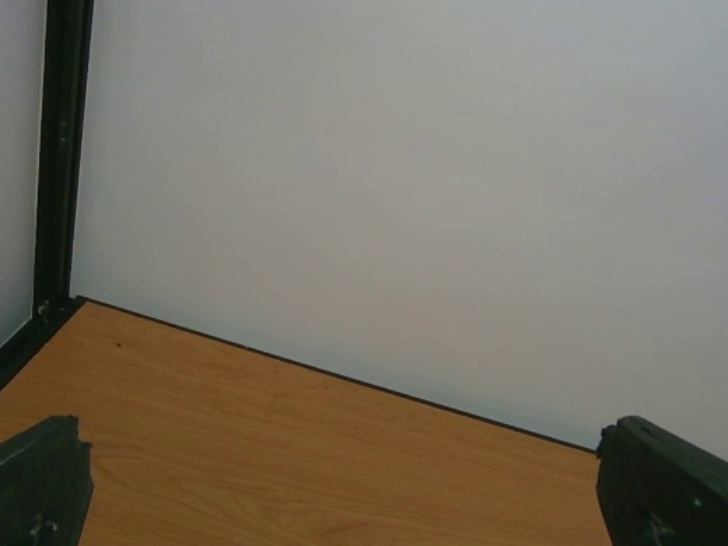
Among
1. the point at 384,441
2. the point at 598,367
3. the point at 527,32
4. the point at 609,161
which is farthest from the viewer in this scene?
the point at 598,367

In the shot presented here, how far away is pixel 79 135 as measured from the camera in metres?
0.544

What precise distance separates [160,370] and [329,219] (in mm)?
238

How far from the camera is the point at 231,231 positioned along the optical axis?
59.7 centimetres

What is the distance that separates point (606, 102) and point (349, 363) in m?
0.397

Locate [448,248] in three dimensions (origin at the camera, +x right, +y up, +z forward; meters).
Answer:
(0.091, 0.027, 0.597)

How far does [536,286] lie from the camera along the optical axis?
615 millimetres

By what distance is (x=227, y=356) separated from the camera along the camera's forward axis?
2.034ft

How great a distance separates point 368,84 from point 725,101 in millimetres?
333

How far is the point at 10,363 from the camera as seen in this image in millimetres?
535

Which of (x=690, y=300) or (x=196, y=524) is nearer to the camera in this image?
(x=196, y=524)

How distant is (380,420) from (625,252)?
1.048 feet

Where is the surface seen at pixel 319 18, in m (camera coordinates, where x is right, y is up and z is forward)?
(-0.041, 0.234, 0.494)

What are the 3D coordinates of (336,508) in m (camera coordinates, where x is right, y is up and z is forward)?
(-0.025, -0.211, 0.495)

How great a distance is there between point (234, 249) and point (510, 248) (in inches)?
11.87

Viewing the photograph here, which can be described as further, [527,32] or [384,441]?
[384,441]

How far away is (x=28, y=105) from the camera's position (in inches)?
19.47

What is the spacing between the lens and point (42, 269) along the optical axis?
0.603m

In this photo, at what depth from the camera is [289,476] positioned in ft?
1.664

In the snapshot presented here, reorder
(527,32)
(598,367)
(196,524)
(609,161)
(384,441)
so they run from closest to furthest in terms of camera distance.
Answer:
1. (196,524)
2. (527,32)
3. (609,161)
4. (384,441)
5. (598,367)

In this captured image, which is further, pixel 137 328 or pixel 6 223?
pixel 137 328

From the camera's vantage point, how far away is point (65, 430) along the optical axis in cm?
8.6

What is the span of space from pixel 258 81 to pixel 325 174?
0.113 meters
